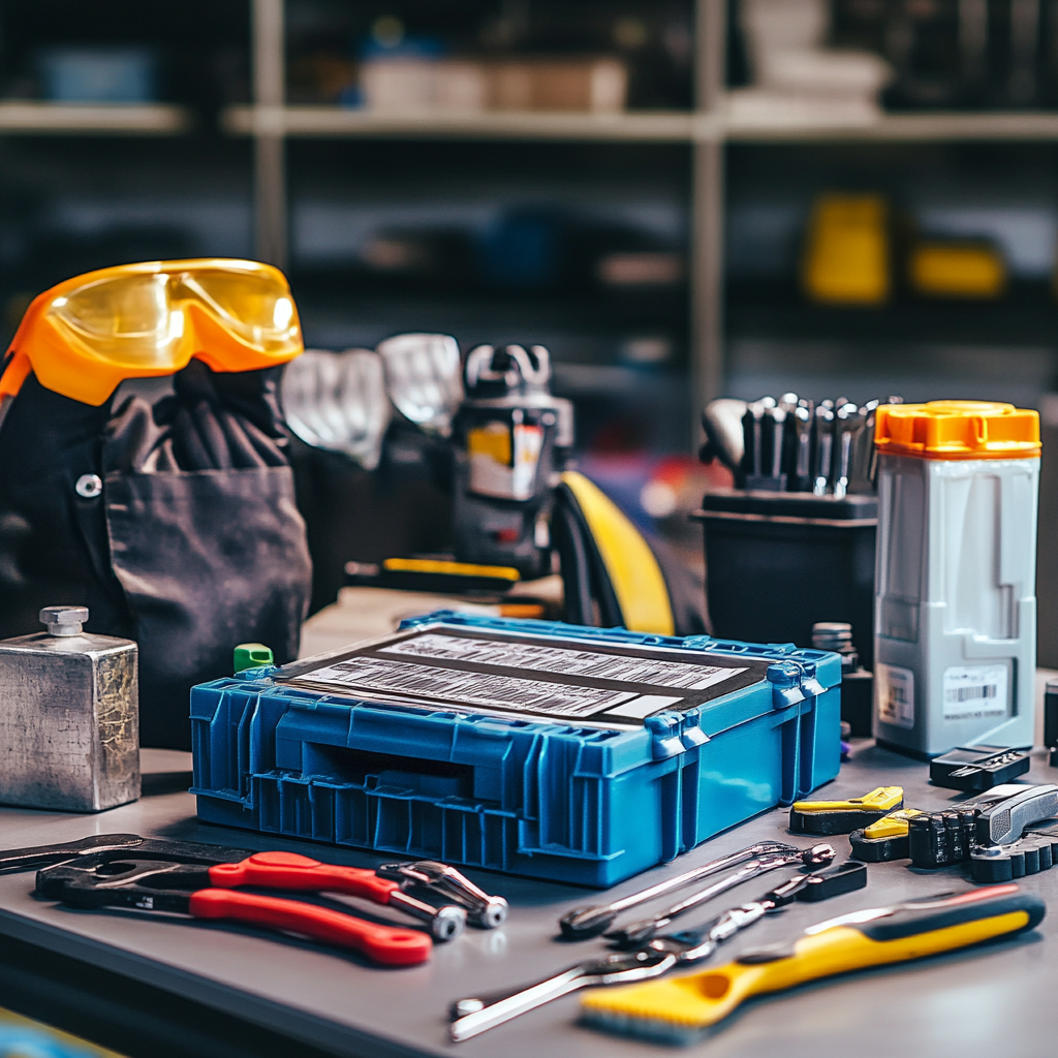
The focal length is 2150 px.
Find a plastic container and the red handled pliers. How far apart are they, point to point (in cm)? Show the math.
Plastic container: at (520, 744), depth ≈ 96.9 cm
Red handled pliers: at (255, 909), depth ≈ 92.9 cm
Gap across the image ≈ 13.3 cm
Depth gap = 96.9 - 92.9 = 4.0 cm
Total distance = sqrt(gap across the image^2 + depth gap^2) = sqrt(13.3^2 + 4.0^2) = 13.9 cm
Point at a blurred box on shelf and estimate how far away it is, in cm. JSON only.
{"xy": [493, 85], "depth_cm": 295.0}
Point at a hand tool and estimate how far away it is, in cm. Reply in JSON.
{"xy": [812, 961], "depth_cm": 87.6}
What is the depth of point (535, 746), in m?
0.964
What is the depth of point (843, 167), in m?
3.021
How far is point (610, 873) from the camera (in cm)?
96.8
